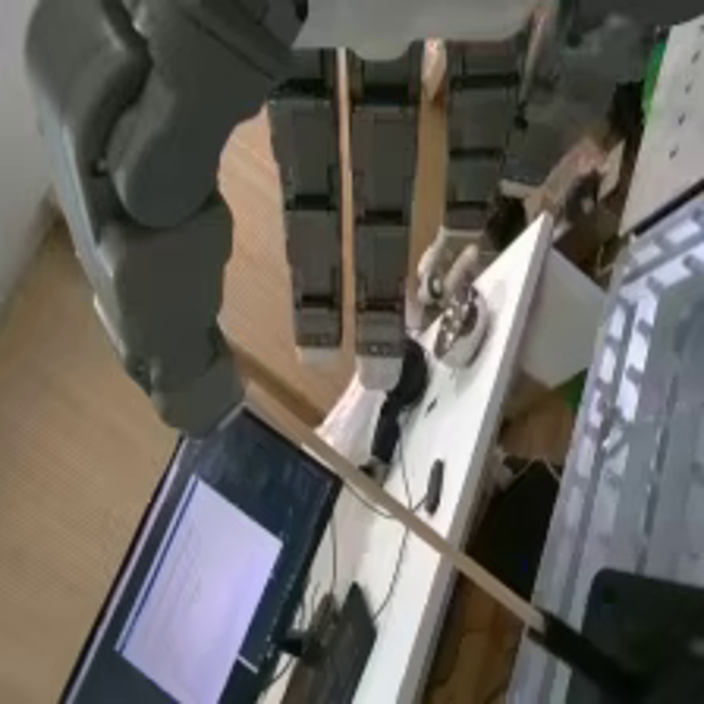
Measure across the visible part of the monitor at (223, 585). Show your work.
Actual span ≈ 33.8 cm
Edge pixels: (132, 544), (294, 618)
Span in pixels = √((294 - 132)² + (618 - 544)²) = 178 px
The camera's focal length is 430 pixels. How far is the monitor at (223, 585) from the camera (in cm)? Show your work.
Distance from the camera = focal length · actual span / span in pixels = 430 · 33.8 / 178 = 81.7 cm
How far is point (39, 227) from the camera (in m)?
2.42
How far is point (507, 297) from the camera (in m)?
0.68
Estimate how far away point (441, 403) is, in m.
0.77
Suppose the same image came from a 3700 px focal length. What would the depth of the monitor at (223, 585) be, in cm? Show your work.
Distance from the camera = focal length · actual span / span in pixels = 3700 · 33.8 / 178 = 702.6 cm
